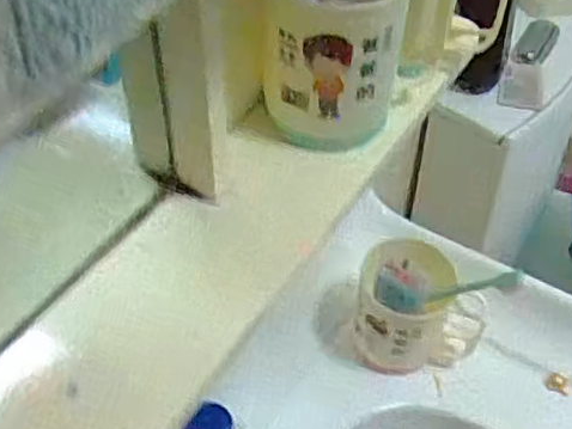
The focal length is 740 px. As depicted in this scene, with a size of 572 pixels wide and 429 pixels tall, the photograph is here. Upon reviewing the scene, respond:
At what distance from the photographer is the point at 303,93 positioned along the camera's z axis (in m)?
0.405

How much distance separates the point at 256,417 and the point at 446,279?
199mm

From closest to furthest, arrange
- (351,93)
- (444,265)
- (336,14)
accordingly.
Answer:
(336,14)
(351,93)
(444,265)

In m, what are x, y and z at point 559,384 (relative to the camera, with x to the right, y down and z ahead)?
(0.235, 0.146, 0.631)

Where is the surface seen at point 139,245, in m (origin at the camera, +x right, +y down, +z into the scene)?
(-0.077, 0.016, 0.391)

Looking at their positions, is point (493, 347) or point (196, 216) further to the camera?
point (493, 347)

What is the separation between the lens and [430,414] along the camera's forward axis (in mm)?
625

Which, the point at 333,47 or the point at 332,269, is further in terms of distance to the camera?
the point at 332,269

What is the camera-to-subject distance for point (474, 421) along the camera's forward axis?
62.1 centimetres

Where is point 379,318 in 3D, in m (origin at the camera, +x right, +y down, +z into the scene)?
(0.076, 0.084, 0.594)

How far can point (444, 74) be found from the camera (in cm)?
48.0

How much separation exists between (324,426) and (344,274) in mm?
132

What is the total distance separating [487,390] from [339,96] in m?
0.345

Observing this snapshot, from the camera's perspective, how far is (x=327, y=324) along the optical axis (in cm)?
66.3

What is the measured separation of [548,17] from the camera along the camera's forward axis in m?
0.895

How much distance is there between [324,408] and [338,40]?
36.1cm

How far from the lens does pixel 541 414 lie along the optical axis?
2.031ft

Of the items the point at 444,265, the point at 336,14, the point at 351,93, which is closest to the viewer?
the point at 336,14

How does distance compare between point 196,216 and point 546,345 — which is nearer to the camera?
point 196,216

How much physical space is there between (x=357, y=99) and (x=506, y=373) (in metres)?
0.340

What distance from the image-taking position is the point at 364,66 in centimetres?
39.2

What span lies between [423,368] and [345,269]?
0.360 feet

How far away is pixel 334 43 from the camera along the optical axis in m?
0.378
